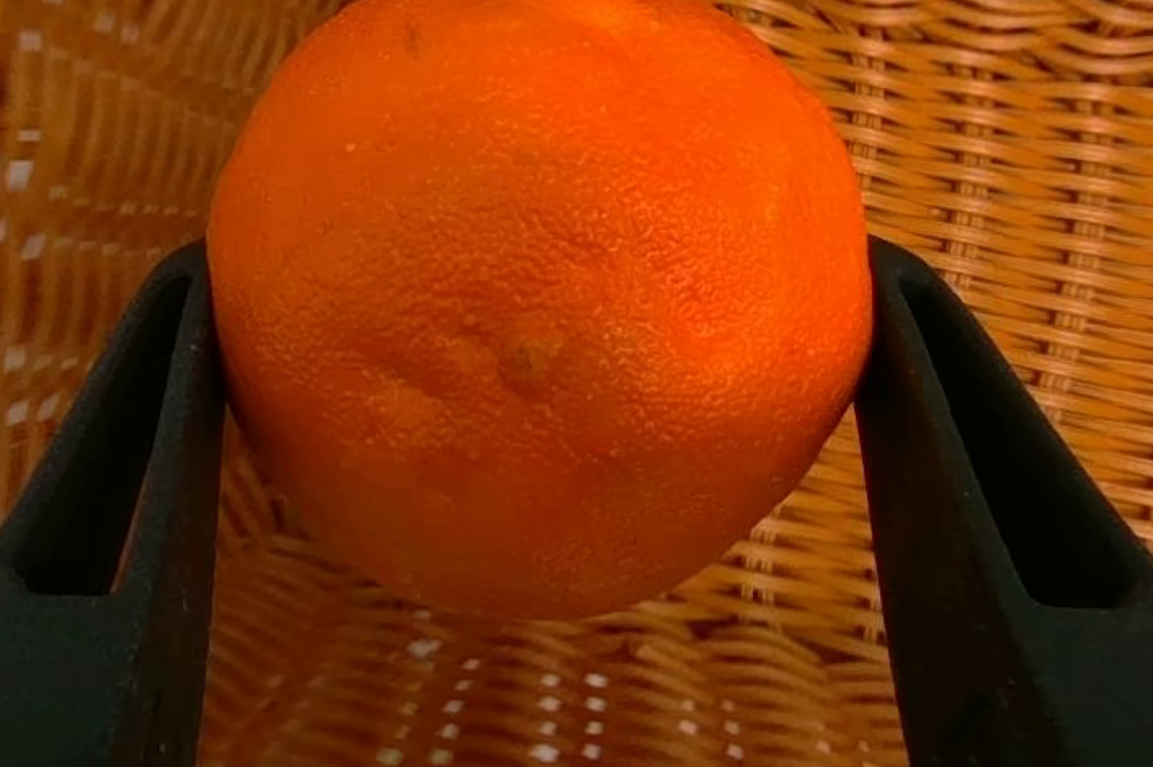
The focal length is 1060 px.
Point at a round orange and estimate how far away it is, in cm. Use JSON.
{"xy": [539, 271], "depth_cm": 9.1}
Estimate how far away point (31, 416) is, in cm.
15.2
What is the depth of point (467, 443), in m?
0.094
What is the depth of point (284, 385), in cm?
10.0
